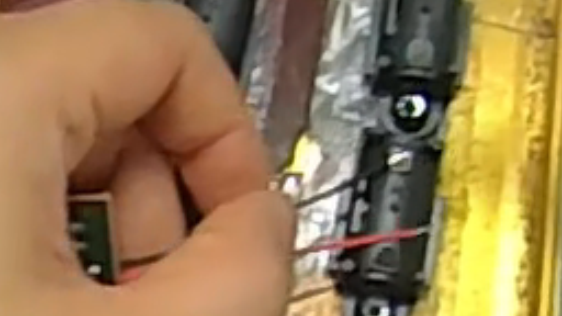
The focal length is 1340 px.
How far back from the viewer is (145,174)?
0.210 metres

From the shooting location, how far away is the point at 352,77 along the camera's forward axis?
245 mm

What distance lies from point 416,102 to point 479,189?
20mm

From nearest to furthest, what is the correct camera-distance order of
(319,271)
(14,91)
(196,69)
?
(14,91)
(196,69)
(319,271)

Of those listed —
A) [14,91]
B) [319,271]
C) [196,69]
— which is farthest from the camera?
[319,271]

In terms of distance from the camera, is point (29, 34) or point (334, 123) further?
point (334, 123)

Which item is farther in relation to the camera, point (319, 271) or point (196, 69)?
point (319, 271)

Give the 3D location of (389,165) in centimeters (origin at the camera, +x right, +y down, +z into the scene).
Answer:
(1.9, 0.1, 22.8)

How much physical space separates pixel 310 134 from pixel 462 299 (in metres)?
0.040

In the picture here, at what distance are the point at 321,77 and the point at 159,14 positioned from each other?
0.196 feet

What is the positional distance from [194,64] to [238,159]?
0.062ft

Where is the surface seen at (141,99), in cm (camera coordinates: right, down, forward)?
(-2.0, -0.8, 19.4)

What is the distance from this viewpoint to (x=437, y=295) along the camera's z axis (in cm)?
23.6

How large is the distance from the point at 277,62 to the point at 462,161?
0.126ft

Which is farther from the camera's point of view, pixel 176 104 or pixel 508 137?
pixel 508 137

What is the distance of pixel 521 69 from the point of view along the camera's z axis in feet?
0.811

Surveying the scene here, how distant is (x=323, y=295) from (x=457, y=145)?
37 mm

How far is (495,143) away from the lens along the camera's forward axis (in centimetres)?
24.3

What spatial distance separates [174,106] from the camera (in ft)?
0.662

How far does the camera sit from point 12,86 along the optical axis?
0.178 m

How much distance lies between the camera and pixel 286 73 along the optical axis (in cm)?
24.6

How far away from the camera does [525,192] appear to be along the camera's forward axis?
24.2cm

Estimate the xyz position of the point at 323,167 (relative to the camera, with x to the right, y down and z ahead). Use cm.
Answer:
(0.8, 0.2, 24.1)
